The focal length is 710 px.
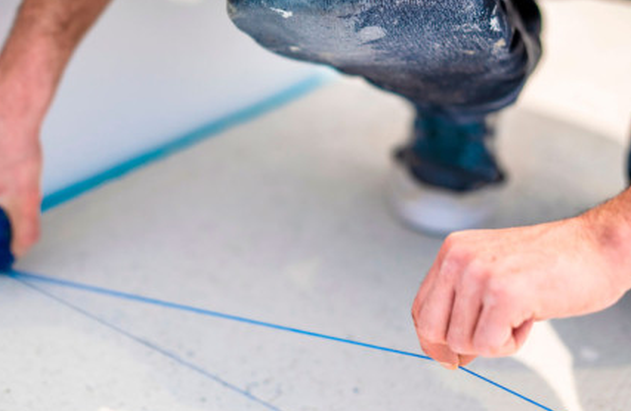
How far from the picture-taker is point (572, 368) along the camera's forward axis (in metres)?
0.82

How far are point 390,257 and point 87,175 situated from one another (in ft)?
1.52

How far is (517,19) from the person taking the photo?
780 millimetres

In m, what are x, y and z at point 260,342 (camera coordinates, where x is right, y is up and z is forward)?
(-0.06, -0.16, 0.81)

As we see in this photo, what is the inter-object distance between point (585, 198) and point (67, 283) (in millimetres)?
765

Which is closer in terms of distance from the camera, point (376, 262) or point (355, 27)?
point (355, 27)

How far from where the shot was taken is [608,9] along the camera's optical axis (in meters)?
1.76

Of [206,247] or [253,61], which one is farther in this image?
[253,61]

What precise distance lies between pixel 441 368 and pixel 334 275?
20 cm

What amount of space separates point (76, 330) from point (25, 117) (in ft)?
0.81

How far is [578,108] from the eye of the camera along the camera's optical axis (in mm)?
1356

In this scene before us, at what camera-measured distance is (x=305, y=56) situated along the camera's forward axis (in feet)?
2.73

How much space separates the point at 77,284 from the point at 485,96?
540mm

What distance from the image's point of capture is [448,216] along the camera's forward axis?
3.32 ft

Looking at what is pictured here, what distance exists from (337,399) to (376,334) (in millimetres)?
115

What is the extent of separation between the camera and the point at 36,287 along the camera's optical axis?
0.85 metres

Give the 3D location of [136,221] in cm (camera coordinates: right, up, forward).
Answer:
(-25, -2, 99)

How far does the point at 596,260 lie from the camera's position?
560mm

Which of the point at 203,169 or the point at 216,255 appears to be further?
the point at 203,169

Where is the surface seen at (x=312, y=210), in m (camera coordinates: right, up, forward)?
(0.00, -0.01, 1.05)

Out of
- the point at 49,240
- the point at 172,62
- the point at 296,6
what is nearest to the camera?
the point at 296,6

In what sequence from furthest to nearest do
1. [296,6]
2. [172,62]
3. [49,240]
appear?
[172,62]
[49,240]
[296,6]

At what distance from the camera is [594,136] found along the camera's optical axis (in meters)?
1.27
